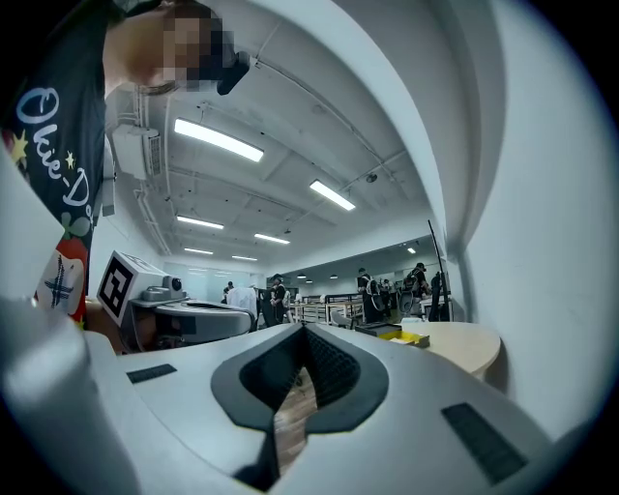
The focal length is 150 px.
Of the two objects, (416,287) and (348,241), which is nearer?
(416,287)

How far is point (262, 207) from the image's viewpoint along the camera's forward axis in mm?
4033

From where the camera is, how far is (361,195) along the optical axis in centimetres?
334.1

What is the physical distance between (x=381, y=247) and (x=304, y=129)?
3256mm

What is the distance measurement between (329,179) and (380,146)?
51.25 inches

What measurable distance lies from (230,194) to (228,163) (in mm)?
1123

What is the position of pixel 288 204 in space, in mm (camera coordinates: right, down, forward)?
(-535, -1234, 3875)

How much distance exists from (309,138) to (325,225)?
133.91 inches

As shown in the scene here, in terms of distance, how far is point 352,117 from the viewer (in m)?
1.495

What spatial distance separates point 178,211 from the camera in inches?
147.76

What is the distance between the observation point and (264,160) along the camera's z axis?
2418 mm

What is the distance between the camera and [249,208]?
13.293ft

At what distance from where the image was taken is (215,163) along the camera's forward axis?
2332 mm

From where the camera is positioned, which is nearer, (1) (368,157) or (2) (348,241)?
(1) (368,157)

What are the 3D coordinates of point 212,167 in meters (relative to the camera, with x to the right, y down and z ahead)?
(-1.933, -1.652, 2.407)

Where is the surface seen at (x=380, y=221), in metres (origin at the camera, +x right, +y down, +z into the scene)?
(2.004, -0.767, 3.766)

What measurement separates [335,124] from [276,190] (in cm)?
202.2

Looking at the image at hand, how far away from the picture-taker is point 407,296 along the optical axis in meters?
2.503

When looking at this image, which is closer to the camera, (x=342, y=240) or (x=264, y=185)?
(x=264, y=185)

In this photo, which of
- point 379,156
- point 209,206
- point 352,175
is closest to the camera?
point 379,156

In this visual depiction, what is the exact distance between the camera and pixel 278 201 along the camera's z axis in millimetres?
3676

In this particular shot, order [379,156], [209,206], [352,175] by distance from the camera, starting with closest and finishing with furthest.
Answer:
[379,156] → [352,175] → [209,206]

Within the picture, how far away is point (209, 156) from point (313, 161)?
6.439ft
